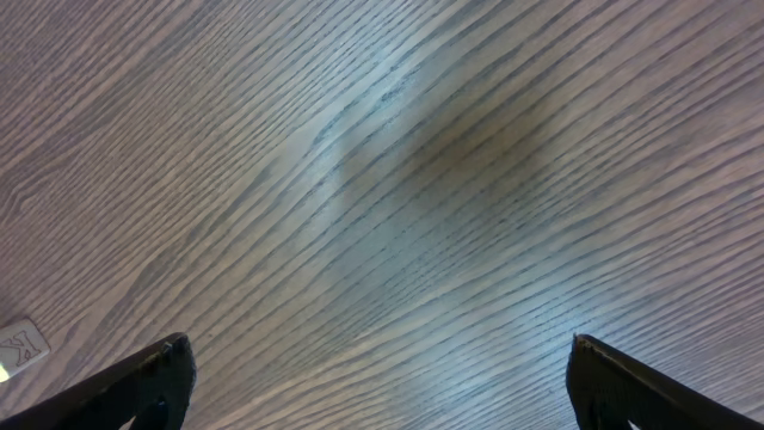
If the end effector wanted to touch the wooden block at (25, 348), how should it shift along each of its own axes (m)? In the end effector's own frame, reaching the wooden block at (25, 348) takes a move of 0.250m to the left, 0.128m down and 0.134m forward.
